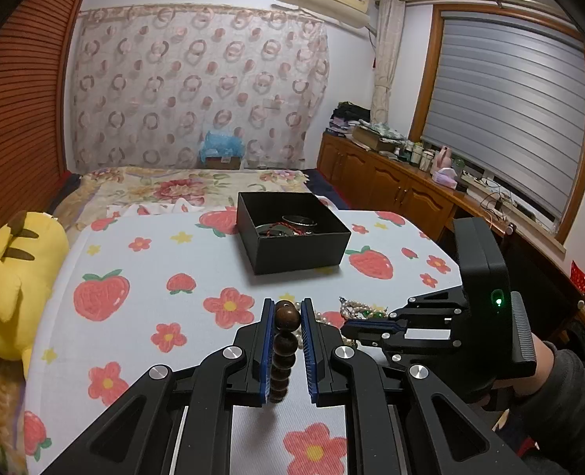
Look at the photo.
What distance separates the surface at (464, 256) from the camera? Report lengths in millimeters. 107
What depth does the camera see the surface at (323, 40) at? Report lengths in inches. 67.1
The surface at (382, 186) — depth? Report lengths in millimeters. 1670
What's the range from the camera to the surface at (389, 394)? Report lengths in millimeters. 60
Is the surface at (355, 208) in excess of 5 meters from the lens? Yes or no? no
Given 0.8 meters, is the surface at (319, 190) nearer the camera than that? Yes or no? no
